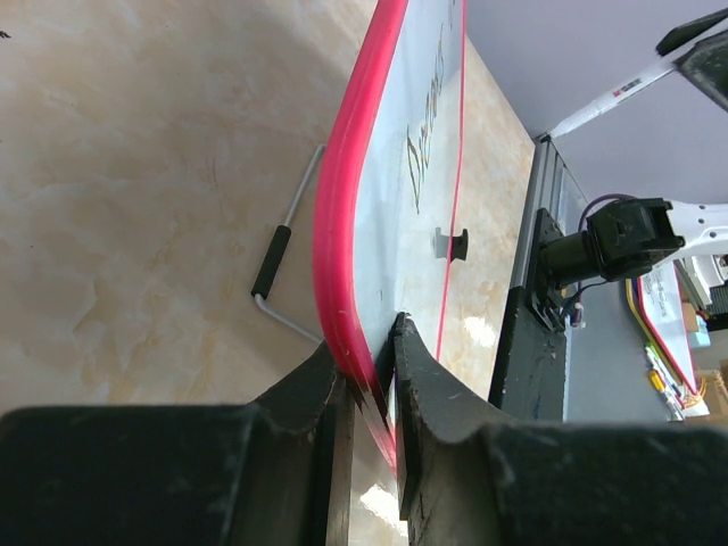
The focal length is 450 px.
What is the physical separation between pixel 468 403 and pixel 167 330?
0.609ft

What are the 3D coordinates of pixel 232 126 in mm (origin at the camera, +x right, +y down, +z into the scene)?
(-89, -96, 288)

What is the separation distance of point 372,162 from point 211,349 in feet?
0.60

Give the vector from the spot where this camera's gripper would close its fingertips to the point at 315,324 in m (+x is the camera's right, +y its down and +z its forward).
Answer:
(-0.037, 0.015, 0.145)

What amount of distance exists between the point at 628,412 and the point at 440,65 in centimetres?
69.2

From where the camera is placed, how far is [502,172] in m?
0.60

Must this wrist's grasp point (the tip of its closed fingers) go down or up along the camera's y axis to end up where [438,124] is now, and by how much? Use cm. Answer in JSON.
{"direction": "up", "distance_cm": 9.0}

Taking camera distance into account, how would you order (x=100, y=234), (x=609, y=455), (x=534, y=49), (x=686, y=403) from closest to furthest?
(x=609, y=455) → (x=100, y=234) → (x=534, y=49) → (x=686, y=403)

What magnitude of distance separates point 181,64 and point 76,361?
18.6 centimetres

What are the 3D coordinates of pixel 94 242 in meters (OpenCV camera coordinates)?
(-0.132, -0.015, 0.211)

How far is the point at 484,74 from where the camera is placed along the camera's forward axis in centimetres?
65.6

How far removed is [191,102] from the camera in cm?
27.0

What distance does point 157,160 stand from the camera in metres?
0.24

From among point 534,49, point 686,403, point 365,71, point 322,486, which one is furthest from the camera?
point 686,403

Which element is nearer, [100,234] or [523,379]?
[100,234]

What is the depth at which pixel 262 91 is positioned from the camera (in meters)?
0.32

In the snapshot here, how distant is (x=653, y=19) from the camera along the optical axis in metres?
0.62

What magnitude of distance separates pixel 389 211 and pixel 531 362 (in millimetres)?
434

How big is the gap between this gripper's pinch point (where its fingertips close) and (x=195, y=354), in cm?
12.6

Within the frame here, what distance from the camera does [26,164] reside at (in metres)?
0.20

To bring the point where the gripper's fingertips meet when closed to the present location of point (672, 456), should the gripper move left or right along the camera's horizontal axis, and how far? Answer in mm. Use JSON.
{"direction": "right", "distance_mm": 21}

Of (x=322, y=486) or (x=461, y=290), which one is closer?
(x=322, y=486)

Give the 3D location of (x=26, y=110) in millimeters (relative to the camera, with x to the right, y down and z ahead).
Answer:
(-160, -76, 204)

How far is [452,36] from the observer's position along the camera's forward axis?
0.809ft

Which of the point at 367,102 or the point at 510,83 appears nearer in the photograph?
the point at 367,102

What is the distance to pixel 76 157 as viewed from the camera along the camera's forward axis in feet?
0.70

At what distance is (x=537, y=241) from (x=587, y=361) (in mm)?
191
